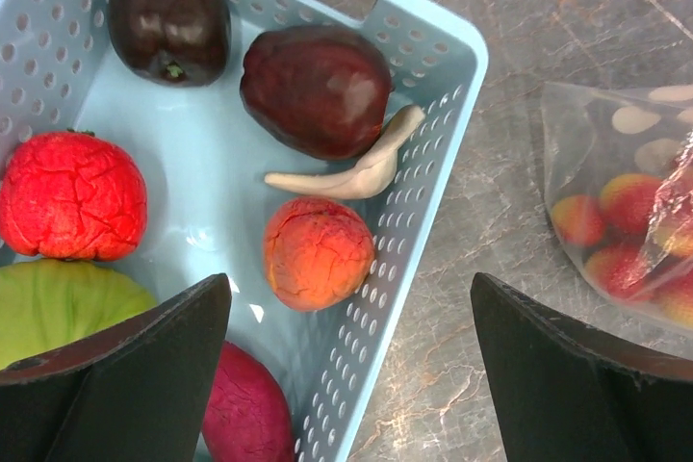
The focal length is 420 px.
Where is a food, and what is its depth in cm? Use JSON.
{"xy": [69, 204], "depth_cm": 18.5}
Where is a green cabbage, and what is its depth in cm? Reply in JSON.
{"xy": [44, 302], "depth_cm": 17.6}
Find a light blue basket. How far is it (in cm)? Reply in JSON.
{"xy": [41, 79], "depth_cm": 20.1}
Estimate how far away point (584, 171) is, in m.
0.310
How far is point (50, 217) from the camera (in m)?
0.182
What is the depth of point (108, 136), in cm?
24.6
